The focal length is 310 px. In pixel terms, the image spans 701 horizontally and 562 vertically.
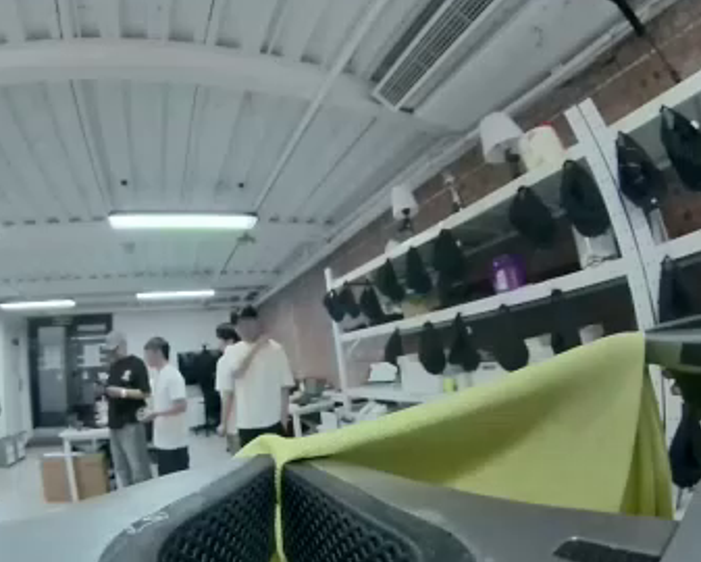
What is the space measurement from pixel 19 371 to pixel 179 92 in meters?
5.40

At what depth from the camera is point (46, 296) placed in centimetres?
333.5

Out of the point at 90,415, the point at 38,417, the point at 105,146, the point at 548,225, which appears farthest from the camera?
the point at 38,417

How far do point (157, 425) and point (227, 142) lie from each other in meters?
2.19

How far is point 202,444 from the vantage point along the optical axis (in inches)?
145.23

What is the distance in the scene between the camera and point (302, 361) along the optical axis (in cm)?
418.3

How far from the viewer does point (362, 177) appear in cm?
286.2

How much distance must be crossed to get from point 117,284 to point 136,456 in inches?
113.51

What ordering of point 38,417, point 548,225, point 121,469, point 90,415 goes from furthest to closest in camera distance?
point 38,417 → point 90,415 → point 121,469 → point 548,225

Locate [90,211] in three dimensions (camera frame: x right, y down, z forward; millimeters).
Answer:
(-2253, -677, 2154)

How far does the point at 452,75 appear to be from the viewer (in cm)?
142.2

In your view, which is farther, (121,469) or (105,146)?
(121,469)

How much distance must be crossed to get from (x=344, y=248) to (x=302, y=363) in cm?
178.1

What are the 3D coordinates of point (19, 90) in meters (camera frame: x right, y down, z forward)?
(-1.595, -1.055, 0.913)

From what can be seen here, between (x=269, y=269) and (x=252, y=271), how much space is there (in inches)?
10.93

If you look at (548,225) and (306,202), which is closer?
(548,225)

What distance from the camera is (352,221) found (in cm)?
304.8

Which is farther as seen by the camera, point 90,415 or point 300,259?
point 300,259

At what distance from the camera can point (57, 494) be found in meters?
1.82

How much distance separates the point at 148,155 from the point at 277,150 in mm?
929

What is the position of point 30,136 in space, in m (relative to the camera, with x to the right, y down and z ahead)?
(-1.853, -0.952, 1.193)

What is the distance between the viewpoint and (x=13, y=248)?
219.3cm

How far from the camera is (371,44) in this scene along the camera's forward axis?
149.1cm
